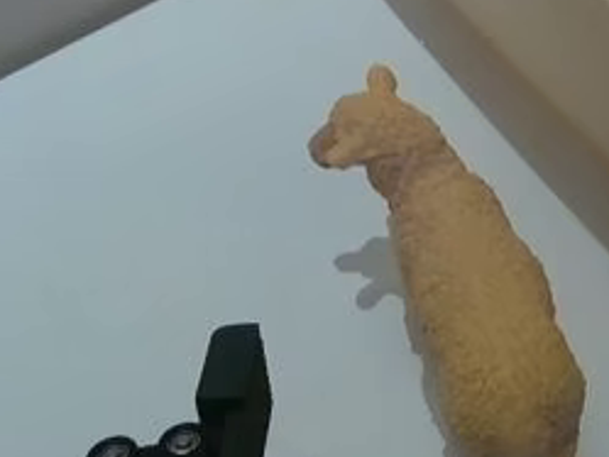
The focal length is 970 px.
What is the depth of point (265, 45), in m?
0.304
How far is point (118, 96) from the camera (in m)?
0.299
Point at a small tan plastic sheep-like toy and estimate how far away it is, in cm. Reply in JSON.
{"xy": [509, 382], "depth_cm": 16.1}
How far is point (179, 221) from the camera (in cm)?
26.3
